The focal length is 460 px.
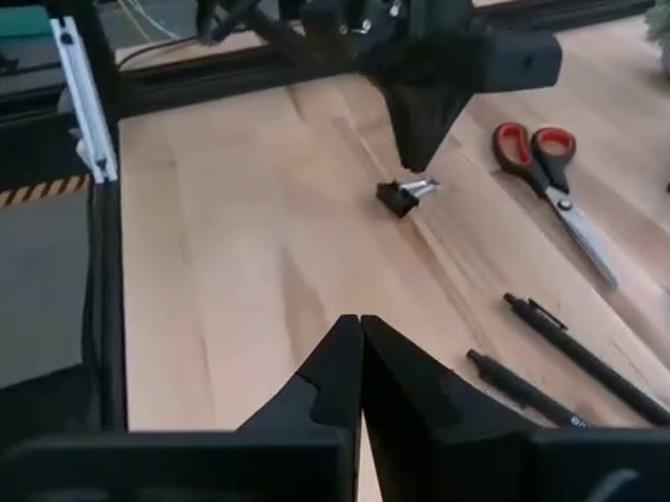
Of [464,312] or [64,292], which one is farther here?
[64,292]

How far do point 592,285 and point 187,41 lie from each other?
1.844 ft

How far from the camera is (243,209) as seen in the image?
1.262 feet

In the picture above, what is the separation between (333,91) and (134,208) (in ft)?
0.825

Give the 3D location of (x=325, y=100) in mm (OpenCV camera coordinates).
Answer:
(-11, -164, 500)

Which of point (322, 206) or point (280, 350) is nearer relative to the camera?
point (280, 350)

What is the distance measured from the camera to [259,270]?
339 mm

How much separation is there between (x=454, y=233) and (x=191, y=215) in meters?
0.214

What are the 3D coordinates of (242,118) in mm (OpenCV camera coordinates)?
(-97, -139, 482)

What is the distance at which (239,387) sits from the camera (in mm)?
276

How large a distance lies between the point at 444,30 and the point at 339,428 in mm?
283

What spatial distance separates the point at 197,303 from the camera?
12.60 inches

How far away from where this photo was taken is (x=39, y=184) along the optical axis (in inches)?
69.40

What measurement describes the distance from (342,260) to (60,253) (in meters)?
1.479

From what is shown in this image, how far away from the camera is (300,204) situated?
38.8 cm

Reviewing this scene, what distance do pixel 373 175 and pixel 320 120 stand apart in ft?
0.345

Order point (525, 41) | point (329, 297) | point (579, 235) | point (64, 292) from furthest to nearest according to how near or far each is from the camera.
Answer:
point (64, 292)
point (579, 235)
point (329, 297)
point (525, 41)

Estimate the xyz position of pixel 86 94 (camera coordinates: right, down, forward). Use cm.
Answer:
(-22.9, -14.4, 41.4)

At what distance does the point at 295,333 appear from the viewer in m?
0.301

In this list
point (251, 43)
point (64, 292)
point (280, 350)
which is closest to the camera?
point (280, 350)

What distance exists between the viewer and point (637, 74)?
516mm

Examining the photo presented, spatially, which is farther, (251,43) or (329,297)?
(251,43)

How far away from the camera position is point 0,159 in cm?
188.2
